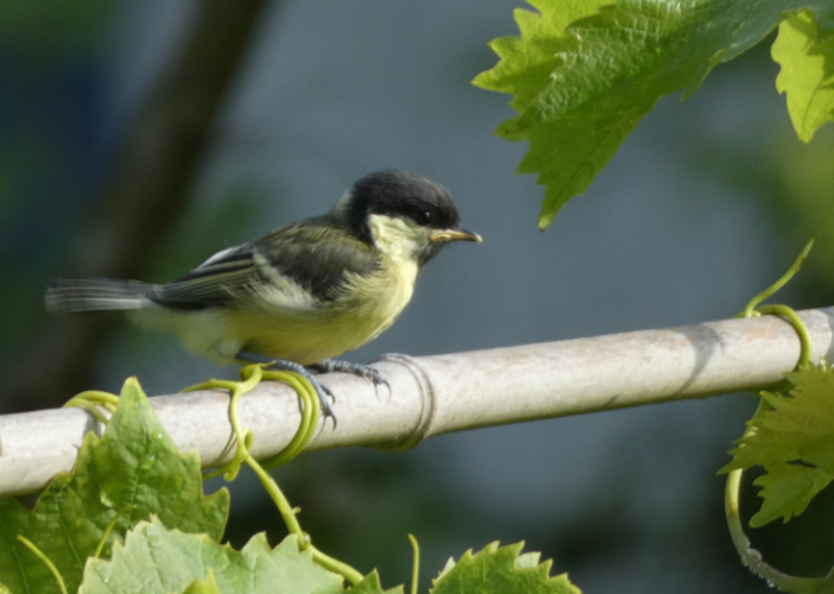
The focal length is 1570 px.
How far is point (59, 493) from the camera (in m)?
0.225
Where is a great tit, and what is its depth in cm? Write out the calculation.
Location: (296, 280)
Edges: (50, 309), (474, 234)
Size in pixels = sqrt((474 - 50)^2 + (309 - 234)^2) = 431 px
Real size: about 12.0 cm
Depth = focal length * real size / size in pixels = 1570 * 12.0 / 431 = 43.7 cm
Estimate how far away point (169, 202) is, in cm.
53.6
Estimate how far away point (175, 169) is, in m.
0.530
